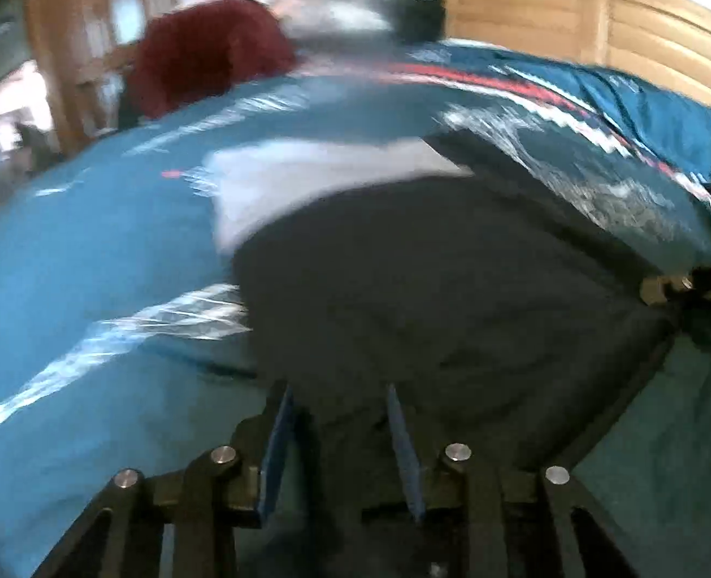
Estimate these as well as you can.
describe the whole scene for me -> a dark piece of fabric, with a pale section along its far edge, is spread out on a bed with a blue-green patterned cover. a gripper's black jaws reach in from the bottom, and part of another gripper seems to be holding the cloth at the right. there's a fluffy dark red thing and some wooden furniture in the background.
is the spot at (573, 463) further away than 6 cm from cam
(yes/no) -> yes
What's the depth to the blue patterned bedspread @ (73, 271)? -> 24.7 cm
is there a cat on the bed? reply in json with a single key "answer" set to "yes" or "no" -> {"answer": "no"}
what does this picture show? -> a robot gripper reaching toward a dark cloth laid out on a blue patterned bedspread.
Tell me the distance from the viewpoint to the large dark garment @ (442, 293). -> 18.1 cm
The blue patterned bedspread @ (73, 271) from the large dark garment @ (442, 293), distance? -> 34.0 cm
